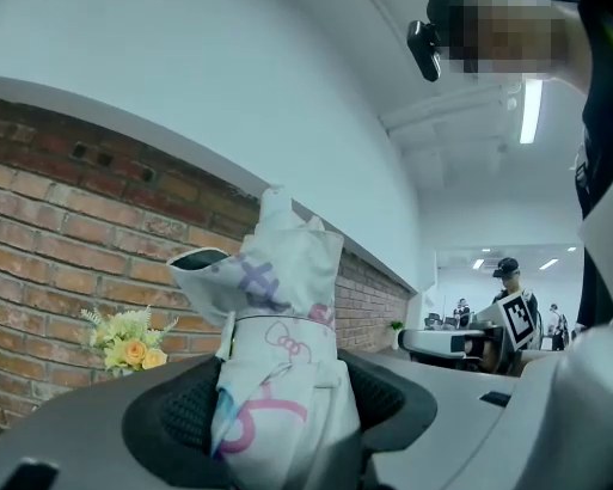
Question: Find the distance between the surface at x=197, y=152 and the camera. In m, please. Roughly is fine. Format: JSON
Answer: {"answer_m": 0.34}

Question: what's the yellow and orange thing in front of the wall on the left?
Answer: It's a bunch of yellow and orange flowers.

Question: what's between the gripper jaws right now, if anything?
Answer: white folded fabric item with pink and purple markings

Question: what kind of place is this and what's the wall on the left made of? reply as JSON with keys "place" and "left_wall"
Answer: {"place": "indoor room", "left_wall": "brick, with a plain white section above"}

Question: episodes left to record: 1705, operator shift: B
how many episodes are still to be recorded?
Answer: 1705 episodes

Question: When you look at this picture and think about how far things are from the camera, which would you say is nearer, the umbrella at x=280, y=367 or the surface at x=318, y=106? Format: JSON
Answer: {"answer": "umbrella at x=280, y=367"}

